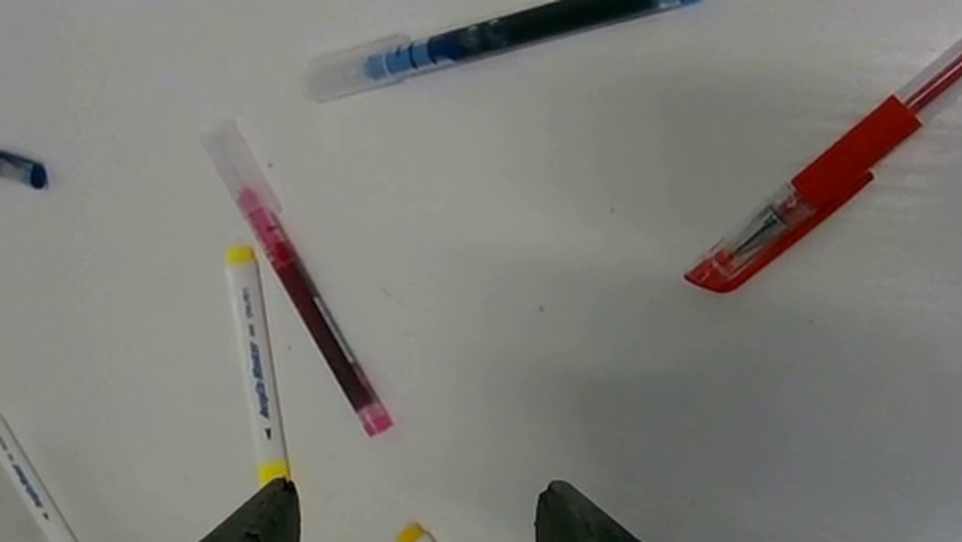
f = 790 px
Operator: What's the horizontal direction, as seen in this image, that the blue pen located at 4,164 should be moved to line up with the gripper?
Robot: right
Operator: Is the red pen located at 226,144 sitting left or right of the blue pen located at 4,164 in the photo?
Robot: right
